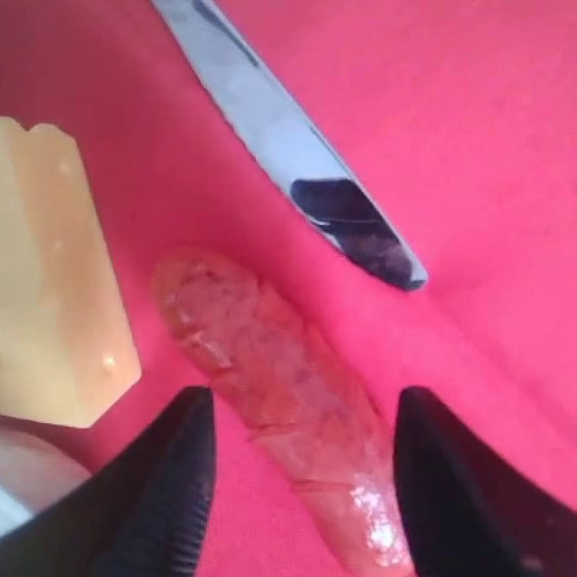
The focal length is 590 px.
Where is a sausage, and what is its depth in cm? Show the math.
Pixel: (269, 361)
Edge pixels: (251, 444), (351, 369)
Apparent span = √((351 − 251)² + (444 − 369)²) = 125 px
True span ≈ 2.9 cm
Distance = focal length × true span / apparent span = 590 × 2.9 / 125 = 13.7 cm
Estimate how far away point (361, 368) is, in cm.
15.3
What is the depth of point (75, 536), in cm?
6.7
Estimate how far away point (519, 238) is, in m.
0.143
